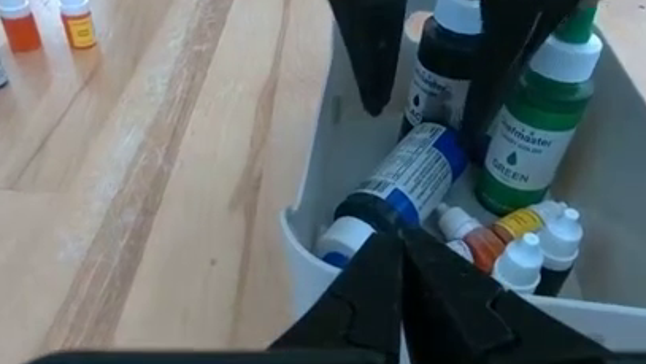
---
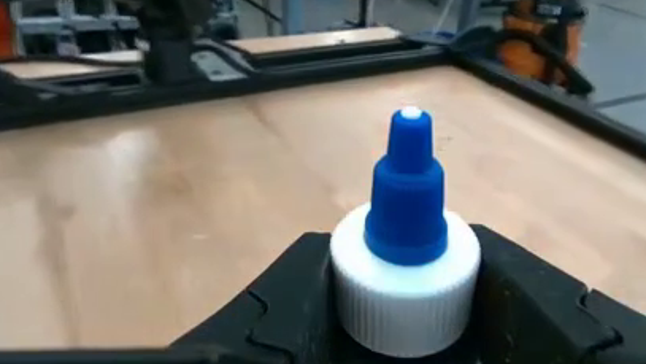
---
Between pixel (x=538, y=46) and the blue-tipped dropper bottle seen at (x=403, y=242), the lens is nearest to the blue-tipped dropper bottle seen at (x=403, y=242).
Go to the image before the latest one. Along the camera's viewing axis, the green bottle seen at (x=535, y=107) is 0.212 m out.
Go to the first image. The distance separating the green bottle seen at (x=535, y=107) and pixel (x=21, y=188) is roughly 0.249 m.
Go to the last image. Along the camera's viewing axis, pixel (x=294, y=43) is 0.712 m out.
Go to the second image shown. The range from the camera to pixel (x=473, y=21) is 3.077 m.
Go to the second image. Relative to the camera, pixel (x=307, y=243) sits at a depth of 0.096 m.
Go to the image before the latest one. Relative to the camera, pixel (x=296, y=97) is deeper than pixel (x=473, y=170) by 0.054 m.
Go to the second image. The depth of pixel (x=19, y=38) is 1.878 m.
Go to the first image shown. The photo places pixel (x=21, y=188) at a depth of 0.264 m.
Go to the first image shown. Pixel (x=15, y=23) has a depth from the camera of 0.338 m.
